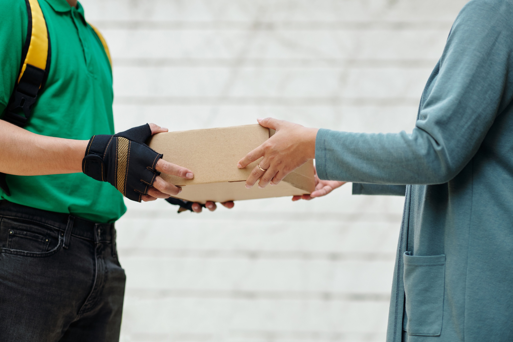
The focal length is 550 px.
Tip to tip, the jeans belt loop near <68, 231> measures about 0.062 meters.
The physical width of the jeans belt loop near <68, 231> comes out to 0.010 meters.
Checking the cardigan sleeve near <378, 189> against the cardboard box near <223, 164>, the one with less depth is the cardboard box.
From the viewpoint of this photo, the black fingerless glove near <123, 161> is 0.971 meters away.
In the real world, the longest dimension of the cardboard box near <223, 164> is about 0.300 meters.
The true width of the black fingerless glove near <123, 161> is 0.110 meters.
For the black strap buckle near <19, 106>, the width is 0.039 meters.
